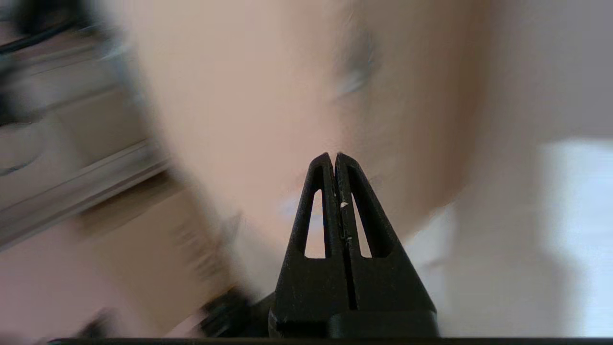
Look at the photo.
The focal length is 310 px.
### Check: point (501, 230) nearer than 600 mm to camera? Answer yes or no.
yes

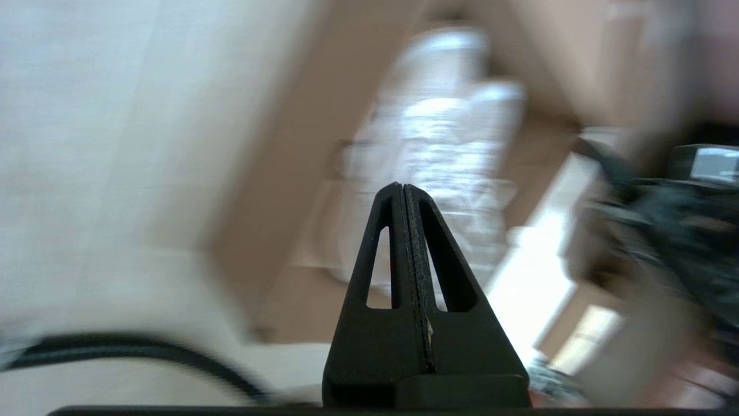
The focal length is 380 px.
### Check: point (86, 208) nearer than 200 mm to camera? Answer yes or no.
no

